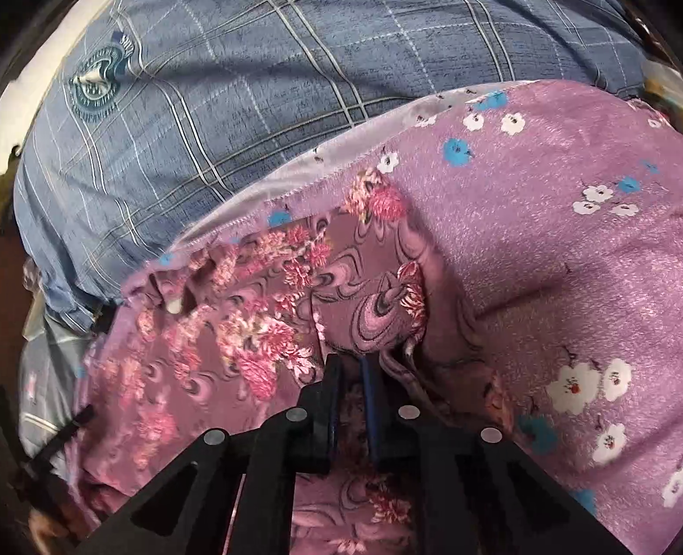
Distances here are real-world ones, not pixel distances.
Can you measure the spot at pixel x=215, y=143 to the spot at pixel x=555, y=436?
333 millimeters

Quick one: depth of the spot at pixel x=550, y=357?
91 millimeters

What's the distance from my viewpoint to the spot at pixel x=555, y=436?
72 millimeters

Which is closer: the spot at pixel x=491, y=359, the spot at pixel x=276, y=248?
the spot at pixel x=491, y=359

